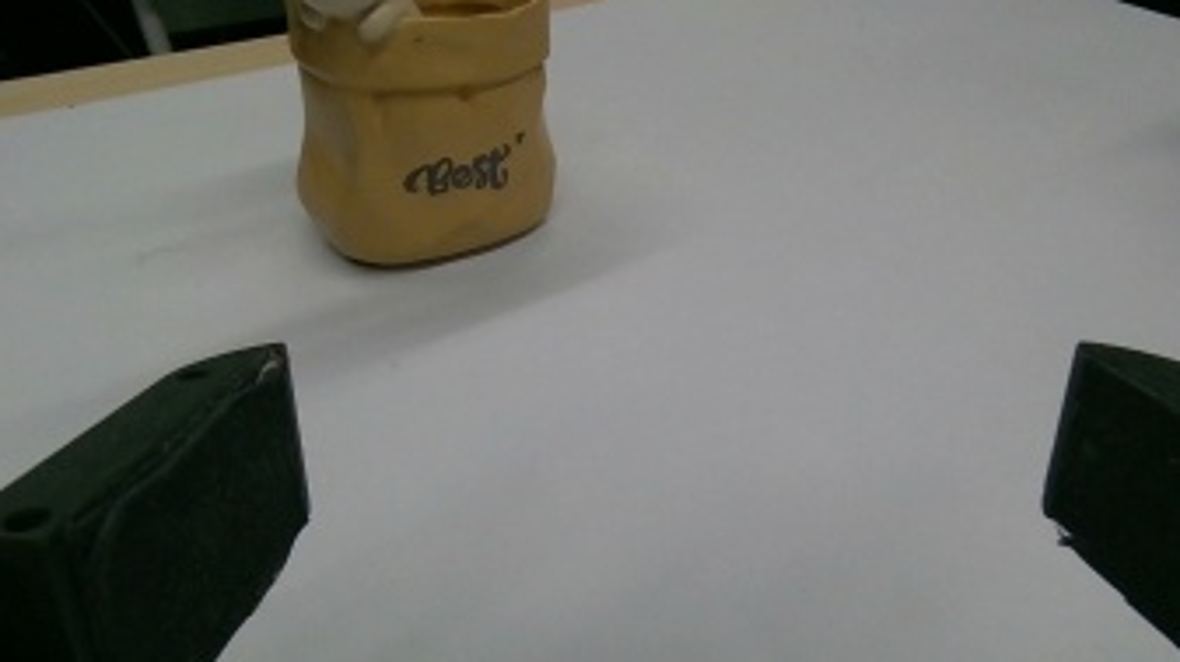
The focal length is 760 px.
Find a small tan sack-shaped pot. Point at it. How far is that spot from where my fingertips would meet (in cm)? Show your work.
Where the fingertips would meet: pixel (691, 381), depth ≈ 11.2 cm
Small tan sack-shaped pot: pixel (428, 159), depth ≈ 22.1 cm
Ahead = object depth − fingertip depth = 22.1 − 11.2 = 10.9 cm
Right of the fingertips ≈ -6.7 cm
Down from the fingertips ≈ -6.3 cm
Straight-line distance = √(ahead² + right² + down²) = √(10.9² + (-6.7)² + (-6.3)²) = 14.3 cm
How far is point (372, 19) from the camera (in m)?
0.193
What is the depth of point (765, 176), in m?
0.304
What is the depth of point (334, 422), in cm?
19.5
